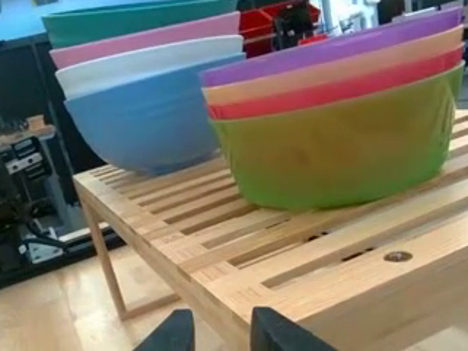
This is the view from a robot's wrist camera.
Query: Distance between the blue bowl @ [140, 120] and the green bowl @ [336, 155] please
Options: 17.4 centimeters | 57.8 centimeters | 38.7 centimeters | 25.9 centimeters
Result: 17.4 centimeters
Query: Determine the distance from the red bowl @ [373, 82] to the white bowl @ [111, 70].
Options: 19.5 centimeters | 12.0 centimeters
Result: 19.5 centimeters
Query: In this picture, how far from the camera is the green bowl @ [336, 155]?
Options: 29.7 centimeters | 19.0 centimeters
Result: 19.0 centimeters
